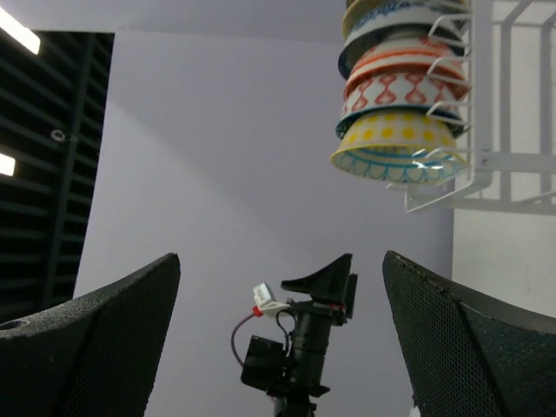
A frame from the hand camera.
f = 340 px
Input: At what distance from the camera does the point at 236,113 appear (cm)?
Output: I'd estimate 89.3 cm.
Input: By how much does the camera's distance to the point at 52,172 exceed its distance to the point at 102,347 (cm)?
Output: Around 249.4 cm deeper.
Input: Now find how far the point at 102,347 is from the point at 236,113. Answer in cm.
Output: roughly 86.1 cm
Input: Distance between the point at 220,281 and the point at 537,199 please
Answer in cm.
Output: I'd say 66.9 cm.
Input: What depth would a depth sensor at the camera report for the point at 537,199 (cm)?
Output: The camera is 37.5 cm from the point at 537,199.
Input: Determine the distance from the point at 172,242 to the point at 312,25. Answer in cm.
Output: Somewhere around 64.9 cm.
Input: Along the viewing direction, how far away is the point at 172,242 (cm)?
Output: Roughly 85.7 cm from the viewpoint.
Input: How far into the scene is the point at 220,281, counting from the camera (cm)?
Output: The point at 220,281 sits about 84.4 cm away.
